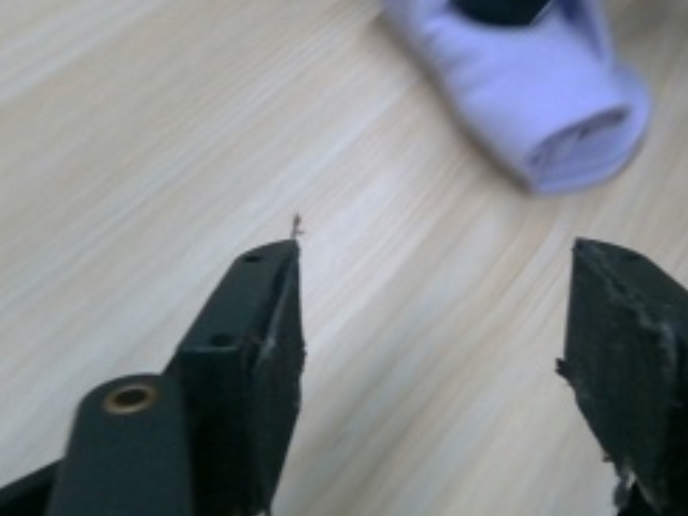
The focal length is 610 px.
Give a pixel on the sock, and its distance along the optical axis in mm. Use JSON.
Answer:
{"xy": [539, 80], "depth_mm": 169}

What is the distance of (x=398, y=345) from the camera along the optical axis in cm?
15.0

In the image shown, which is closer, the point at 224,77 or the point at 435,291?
the point at 435,291

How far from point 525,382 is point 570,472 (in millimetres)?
23

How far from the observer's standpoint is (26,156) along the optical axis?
16.9cm

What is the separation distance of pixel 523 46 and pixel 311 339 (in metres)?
0.10

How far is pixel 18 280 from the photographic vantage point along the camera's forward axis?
6.00 inches

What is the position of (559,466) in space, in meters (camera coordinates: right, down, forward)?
(0.050, 0.048, 0.138)

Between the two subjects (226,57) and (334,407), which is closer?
(334,407)

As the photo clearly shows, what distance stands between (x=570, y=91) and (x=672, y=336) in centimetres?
11.8

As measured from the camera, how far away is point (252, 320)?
7.9cm

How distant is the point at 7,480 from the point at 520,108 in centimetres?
15.0

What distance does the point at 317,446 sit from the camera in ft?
0.45

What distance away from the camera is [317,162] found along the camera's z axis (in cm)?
17.5

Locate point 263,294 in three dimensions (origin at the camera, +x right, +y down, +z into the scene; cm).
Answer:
(-1.1, 0.5, 8.5)

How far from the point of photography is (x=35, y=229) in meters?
0.16

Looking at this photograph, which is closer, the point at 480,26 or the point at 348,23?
the point at 480,26

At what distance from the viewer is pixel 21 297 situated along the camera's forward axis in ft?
0.49
